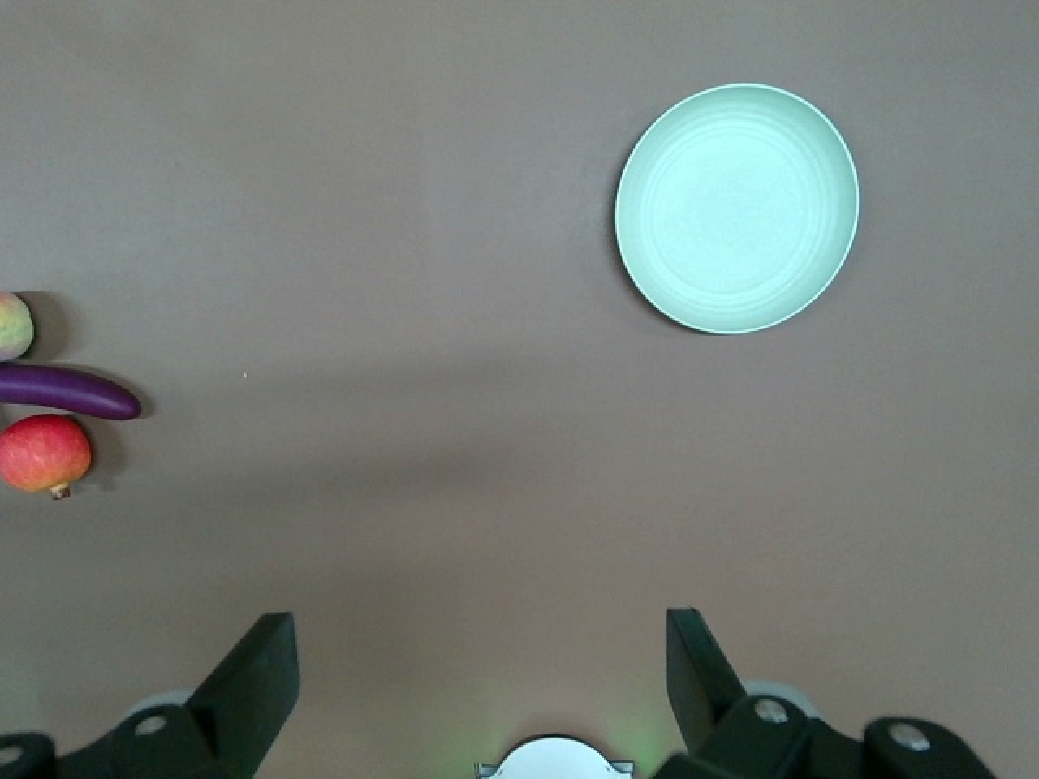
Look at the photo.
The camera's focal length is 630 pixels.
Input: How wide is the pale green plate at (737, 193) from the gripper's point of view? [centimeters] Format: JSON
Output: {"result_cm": 22.2}
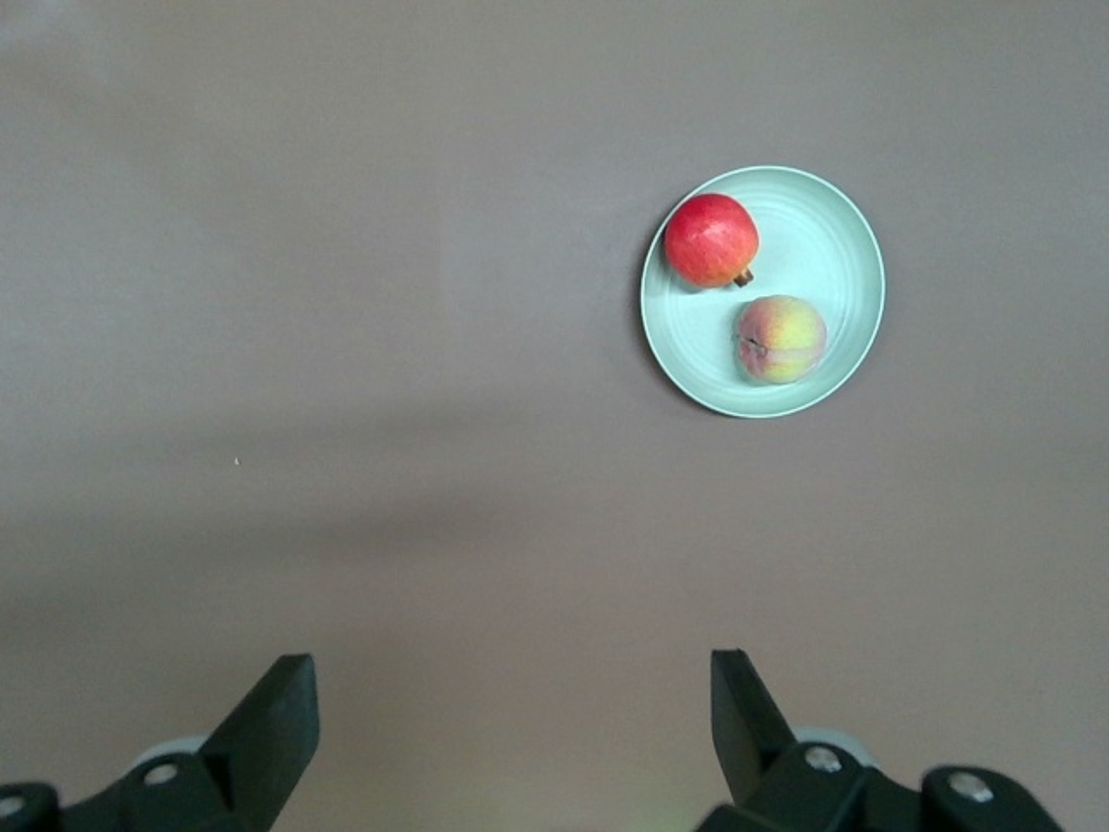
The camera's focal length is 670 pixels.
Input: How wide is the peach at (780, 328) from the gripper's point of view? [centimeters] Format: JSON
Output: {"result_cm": 7.2}
